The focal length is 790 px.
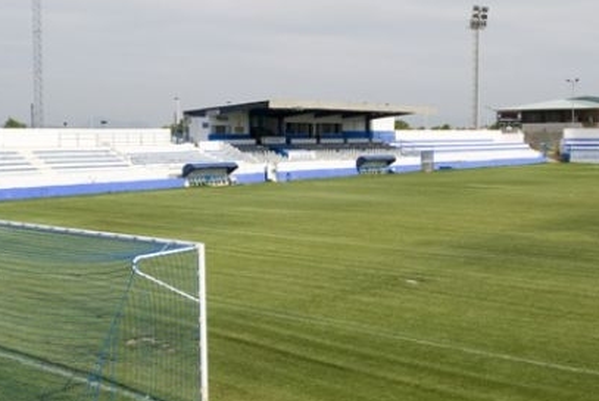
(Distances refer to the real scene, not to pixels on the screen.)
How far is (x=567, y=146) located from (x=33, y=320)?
69.9 metres

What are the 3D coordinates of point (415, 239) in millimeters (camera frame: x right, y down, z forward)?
(3262, 1092, 22121)

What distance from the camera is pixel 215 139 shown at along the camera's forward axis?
5546 cm

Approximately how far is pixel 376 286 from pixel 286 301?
2.20m

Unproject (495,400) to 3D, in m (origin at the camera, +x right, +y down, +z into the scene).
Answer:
(2.29, 2.33, 9.25)

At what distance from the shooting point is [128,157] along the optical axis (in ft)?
151

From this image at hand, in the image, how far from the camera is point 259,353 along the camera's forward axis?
1113cm

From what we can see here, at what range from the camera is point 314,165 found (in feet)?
168

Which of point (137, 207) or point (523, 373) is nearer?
point (523, 373)

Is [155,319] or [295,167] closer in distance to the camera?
[155,319]

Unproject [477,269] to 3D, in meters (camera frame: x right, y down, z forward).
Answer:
(3.96, 1.52, 17.54)

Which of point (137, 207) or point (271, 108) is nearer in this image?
point (137, 207)

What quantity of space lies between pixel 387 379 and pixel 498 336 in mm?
2666

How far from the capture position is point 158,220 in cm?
2687

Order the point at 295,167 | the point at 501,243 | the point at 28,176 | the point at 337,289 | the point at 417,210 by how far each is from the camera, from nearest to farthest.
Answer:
the point at 337,289
the point at 501,243
the point at 417,210
the point at 28,176
the point at 295,167

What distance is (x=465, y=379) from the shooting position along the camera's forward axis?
997 centimetres

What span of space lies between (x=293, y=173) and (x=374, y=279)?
109 ft

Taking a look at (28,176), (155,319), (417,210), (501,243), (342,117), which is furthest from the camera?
(342,117)

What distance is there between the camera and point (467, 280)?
53.2 ft

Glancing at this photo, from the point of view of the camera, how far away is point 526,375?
10.1 m

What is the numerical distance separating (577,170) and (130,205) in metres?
38.4

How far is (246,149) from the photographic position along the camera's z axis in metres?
55.8

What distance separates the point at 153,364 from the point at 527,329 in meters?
5.79
